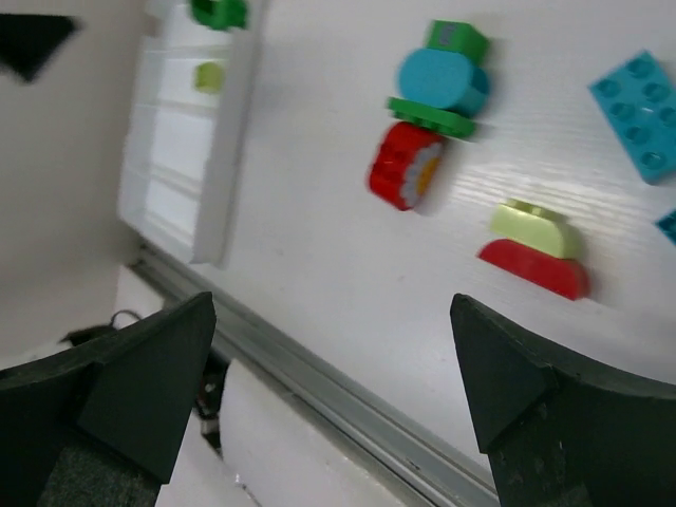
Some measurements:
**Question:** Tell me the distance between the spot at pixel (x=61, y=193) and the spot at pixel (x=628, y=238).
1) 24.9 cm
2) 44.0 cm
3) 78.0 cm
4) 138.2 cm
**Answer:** 3)

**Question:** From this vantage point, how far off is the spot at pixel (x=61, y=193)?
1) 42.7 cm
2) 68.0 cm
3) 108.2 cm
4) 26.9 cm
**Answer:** 2)

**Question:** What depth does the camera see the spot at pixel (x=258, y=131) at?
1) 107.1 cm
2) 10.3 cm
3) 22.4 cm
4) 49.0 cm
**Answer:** 4)

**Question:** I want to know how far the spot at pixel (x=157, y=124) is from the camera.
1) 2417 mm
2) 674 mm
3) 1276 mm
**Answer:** 2)

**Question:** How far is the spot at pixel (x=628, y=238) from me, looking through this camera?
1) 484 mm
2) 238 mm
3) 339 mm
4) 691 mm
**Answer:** 2)

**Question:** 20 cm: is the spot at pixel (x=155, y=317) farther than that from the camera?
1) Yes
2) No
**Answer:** 2)

